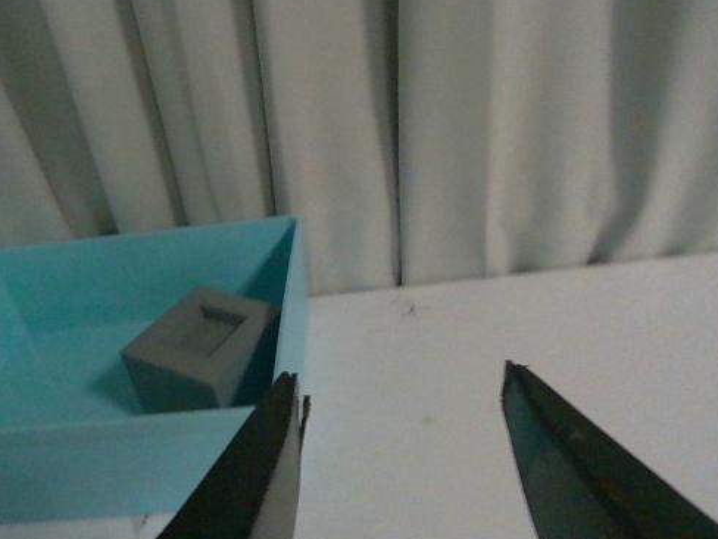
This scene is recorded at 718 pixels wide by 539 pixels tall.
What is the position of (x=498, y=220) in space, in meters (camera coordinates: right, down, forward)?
(0.130, -0.047, 0.558)

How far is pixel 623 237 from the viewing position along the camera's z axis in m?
0.582

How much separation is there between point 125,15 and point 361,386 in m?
0.351

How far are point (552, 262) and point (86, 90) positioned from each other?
0.458 meters

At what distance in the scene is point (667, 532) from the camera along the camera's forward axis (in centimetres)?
6.6

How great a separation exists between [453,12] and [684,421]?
34.1 cm

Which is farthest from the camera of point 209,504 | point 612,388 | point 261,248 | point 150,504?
point 261,248

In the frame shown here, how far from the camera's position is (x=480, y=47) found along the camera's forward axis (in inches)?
17.63

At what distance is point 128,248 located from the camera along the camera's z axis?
53.1cm

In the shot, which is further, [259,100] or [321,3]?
[259,100]

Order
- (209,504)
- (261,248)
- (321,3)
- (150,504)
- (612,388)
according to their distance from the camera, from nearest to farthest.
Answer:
1. (209,504)
2. (150,504)
3. (321,3)
4. (612,388)
5. (261,248)

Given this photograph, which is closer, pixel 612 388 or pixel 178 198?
pixel 612 388

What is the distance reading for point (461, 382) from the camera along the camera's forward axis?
483mm

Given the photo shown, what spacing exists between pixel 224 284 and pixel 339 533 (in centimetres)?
26.1

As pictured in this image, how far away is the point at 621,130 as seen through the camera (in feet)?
1.702

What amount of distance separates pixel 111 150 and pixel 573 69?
1.287 ft

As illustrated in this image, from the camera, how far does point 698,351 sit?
0.487m

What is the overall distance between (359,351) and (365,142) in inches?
7.23

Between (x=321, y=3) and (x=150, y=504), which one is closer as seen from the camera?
(x=150, y=504)

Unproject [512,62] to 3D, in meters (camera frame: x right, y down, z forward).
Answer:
(0.121, -0.164, 0.464)

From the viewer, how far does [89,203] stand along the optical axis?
21.23 inches

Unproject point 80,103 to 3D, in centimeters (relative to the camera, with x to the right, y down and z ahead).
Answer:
(-22.6, -13.4, 45.8)

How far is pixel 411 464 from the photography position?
0.420 metres
